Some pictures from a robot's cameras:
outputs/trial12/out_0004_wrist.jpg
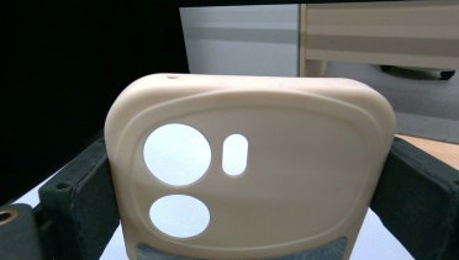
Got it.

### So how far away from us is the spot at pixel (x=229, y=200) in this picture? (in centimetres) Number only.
8.2

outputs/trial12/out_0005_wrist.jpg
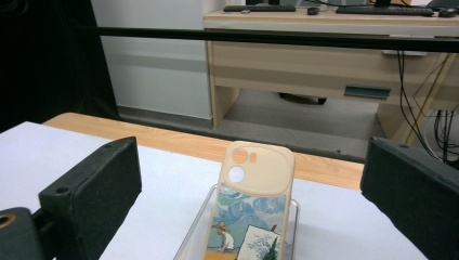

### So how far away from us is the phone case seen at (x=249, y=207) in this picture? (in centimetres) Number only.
24.9

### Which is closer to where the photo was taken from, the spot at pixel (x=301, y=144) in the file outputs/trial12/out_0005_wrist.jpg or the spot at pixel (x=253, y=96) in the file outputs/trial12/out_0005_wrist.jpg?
spot at pixel (x=301, y=144) in the file outputs/trial12/out_0005_wrist.jpg

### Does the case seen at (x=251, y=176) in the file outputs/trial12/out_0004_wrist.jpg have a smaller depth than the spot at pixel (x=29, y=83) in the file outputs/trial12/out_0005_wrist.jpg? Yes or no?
Yes.

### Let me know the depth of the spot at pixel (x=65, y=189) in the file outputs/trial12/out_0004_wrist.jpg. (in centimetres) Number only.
6.1

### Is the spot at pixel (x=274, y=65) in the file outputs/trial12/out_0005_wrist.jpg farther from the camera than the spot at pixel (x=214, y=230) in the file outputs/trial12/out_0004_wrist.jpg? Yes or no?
Yes.

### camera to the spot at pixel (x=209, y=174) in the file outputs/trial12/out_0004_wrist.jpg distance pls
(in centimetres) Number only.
7.9

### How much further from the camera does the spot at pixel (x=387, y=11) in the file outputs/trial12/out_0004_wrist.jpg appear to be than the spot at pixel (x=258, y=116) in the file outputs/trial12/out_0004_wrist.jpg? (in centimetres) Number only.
108.7

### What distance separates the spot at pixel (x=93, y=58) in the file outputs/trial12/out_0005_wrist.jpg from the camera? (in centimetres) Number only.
139.6

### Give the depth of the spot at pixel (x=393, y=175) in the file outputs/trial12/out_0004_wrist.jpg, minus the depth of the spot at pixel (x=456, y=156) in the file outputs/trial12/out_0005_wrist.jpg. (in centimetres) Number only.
-121.8

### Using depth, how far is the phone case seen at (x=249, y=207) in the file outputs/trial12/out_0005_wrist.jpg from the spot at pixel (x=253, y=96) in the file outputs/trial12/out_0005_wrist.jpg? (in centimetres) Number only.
196.7

